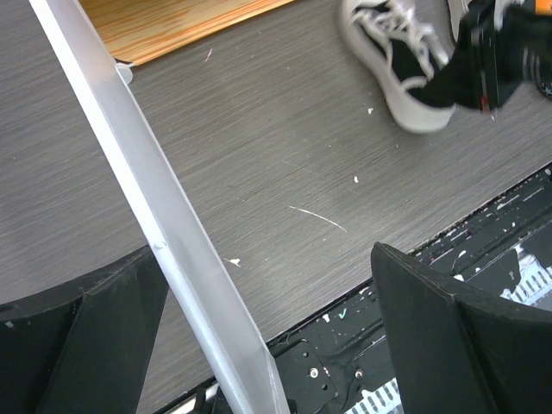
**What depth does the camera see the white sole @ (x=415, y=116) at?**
It's roughly 0.432 metres from the lens.

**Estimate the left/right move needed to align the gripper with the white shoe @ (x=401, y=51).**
Roughly 0.158 metres right for the white shoe @ (x=401, y=51).

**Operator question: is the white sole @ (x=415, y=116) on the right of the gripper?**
yes

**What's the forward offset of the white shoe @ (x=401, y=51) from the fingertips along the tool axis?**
The white shoe @ (x=401, y=51): 0.339 metres.

